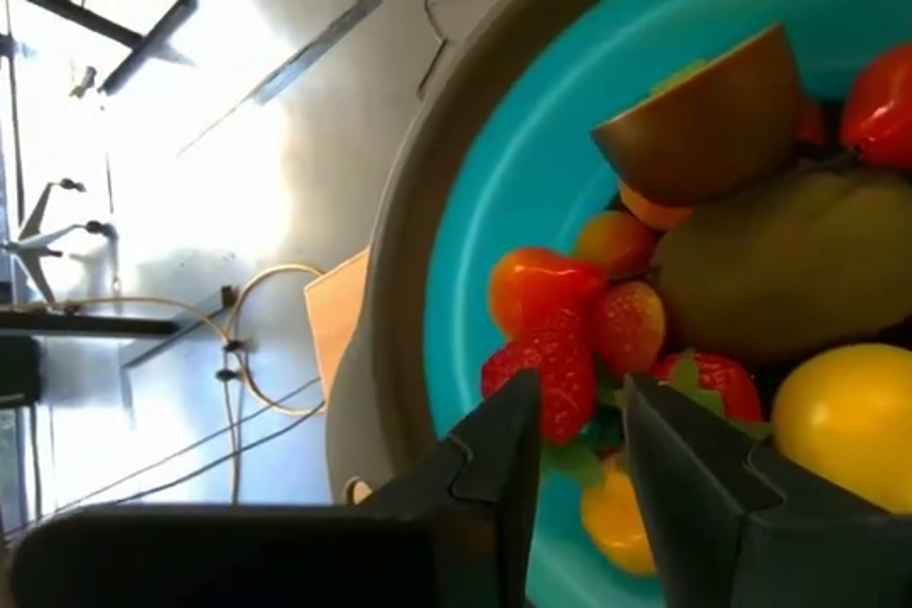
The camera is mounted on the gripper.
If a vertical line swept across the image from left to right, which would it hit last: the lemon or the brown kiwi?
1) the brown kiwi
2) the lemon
2) the lemon
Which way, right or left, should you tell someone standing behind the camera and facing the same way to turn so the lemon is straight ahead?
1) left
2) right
2) right
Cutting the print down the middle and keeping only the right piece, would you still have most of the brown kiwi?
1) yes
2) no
1) yes
